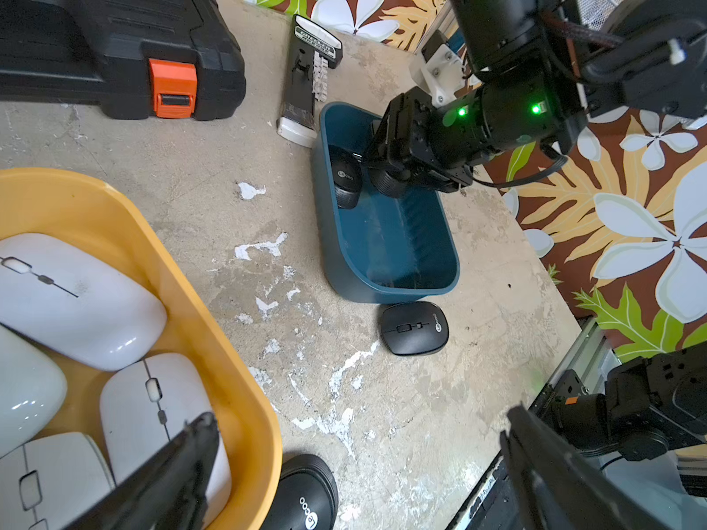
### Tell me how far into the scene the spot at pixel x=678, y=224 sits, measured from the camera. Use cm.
49 cm.

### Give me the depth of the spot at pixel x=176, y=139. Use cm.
32 cm.

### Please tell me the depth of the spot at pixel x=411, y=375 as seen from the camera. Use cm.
34 cm.

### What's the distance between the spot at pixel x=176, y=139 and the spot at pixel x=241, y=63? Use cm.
10 cm.

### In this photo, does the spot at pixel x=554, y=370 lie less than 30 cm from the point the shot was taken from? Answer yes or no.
No.

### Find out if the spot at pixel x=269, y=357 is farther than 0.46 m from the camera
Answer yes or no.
No.

